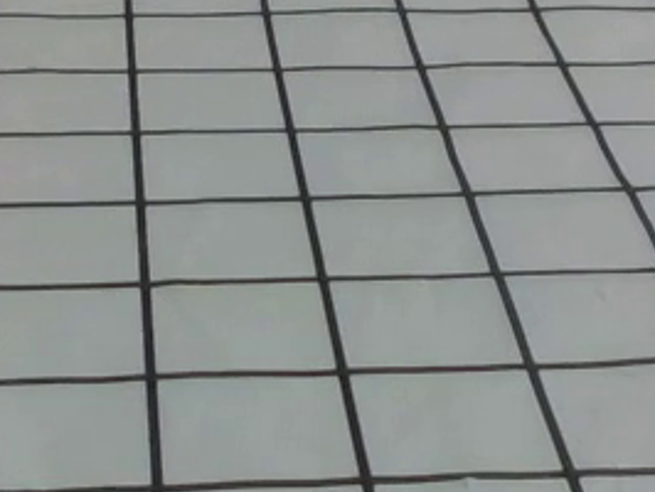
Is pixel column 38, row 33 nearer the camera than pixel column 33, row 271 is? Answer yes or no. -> no
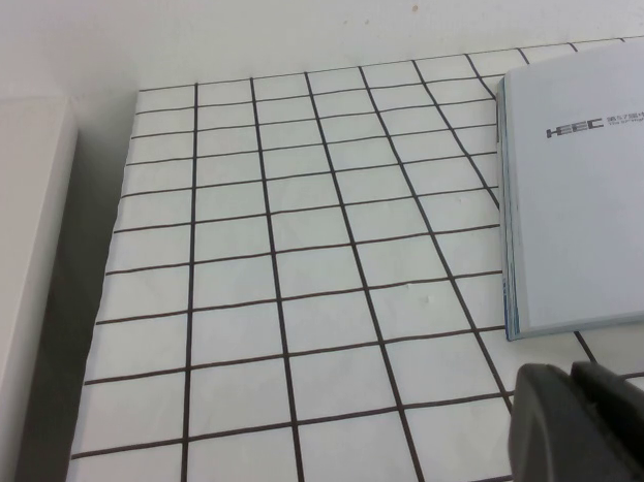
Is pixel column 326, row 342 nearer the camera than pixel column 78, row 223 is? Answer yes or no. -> yes
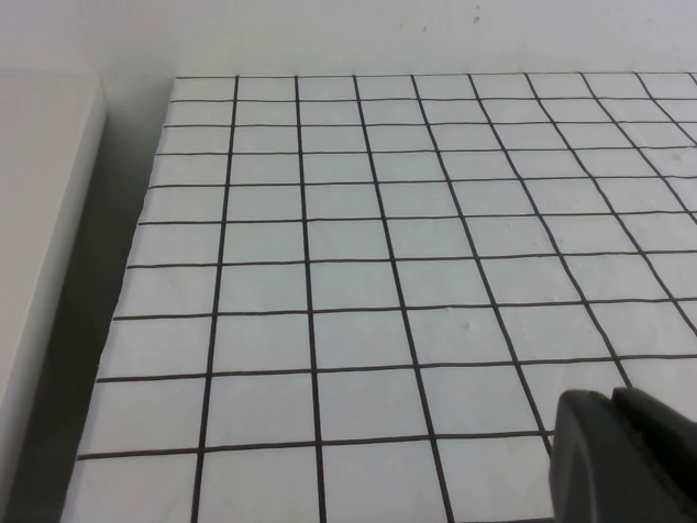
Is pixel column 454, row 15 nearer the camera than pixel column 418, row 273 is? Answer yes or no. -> no
